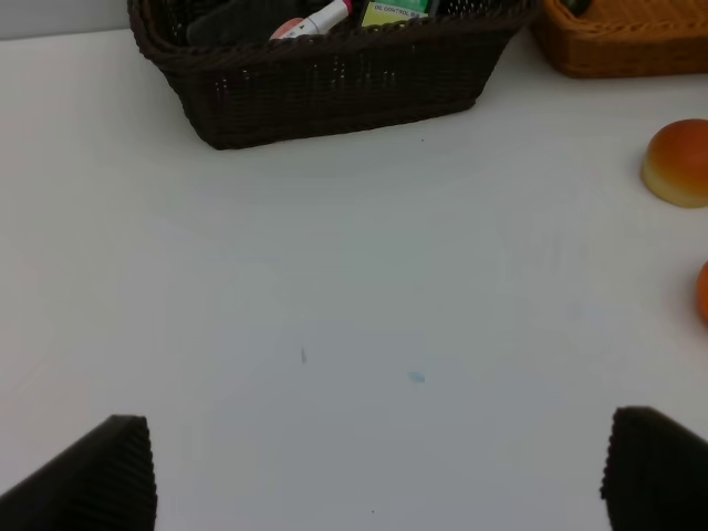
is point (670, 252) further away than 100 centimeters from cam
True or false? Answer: false
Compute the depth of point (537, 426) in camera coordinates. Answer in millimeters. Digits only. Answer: 407
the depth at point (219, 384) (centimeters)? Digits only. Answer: 41.1
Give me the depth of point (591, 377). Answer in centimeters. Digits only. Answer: 43.0
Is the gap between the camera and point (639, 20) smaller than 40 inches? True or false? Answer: true
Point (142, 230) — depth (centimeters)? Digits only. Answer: 47.8
